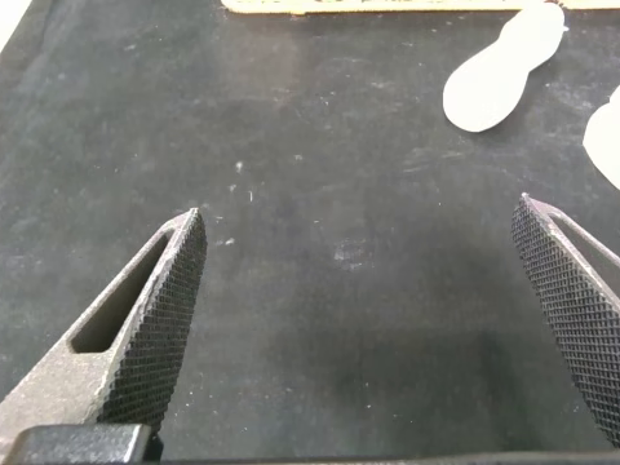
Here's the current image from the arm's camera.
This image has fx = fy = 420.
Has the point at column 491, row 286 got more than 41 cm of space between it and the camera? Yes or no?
No

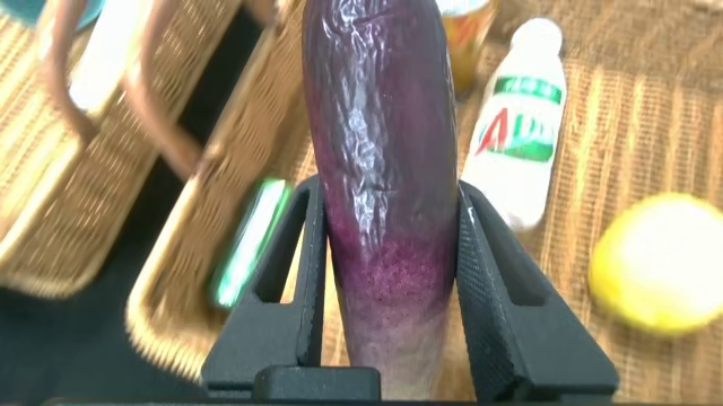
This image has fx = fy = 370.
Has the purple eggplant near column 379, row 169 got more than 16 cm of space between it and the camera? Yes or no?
No

